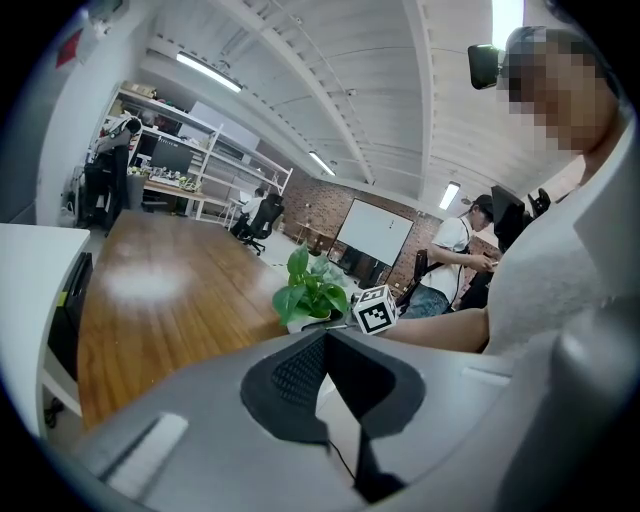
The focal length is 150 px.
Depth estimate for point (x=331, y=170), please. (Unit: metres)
3.79
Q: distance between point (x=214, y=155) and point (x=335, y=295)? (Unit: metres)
3.22
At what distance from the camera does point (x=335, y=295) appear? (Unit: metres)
0.31
